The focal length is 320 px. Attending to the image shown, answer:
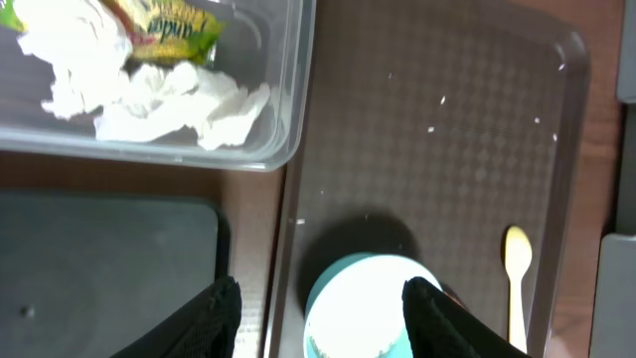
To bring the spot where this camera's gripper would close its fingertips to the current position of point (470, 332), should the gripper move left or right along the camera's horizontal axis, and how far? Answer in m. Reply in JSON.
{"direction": "right", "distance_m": 0.031}

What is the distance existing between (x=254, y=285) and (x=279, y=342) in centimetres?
5.5

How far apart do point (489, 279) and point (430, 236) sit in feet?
0.283

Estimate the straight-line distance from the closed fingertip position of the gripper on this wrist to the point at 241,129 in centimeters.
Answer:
15.0

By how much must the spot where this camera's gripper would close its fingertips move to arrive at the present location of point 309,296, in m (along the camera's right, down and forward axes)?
(-0.009, 0.066, 0.180)

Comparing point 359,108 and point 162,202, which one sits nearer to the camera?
point 162,202

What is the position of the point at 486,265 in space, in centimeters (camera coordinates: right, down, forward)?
(16.9, 8.7, 32.7)

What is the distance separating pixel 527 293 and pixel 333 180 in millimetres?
251

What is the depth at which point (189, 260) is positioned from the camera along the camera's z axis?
251 mm

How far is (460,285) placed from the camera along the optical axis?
1.050ft

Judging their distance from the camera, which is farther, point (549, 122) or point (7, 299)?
point (549, 122)

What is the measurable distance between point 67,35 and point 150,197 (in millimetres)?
113

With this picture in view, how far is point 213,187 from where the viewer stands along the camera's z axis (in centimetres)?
25.4

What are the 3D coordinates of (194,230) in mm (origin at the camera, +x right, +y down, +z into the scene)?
(-99, 39, 251)

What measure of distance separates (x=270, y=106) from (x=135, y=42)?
10.0cm

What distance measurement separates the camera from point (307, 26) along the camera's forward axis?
10.18 inches

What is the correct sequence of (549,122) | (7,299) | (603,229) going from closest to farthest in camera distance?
(7,299), (549,122), (603,229)

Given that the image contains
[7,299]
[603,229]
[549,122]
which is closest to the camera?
[7,299]

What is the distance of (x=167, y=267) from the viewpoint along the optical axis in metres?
0.247

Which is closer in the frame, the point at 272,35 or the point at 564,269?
the point at 272,35

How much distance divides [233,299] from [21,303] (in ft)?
0.743

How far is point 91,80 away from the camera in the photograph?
196mm

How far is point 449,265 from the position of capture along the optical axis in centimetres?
31.5

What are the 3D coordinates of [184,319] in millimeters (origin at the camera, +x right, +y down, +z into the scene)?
(-28, 29, 66)

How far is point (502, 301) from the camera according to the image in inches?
13.18

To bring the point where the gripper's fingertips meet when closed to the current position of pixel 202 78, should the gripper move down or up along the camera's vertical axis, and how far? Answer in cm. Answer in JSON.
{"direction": "up", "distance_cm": 9.9}

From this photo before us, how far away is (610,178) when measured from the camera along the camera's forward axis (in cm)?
36.9
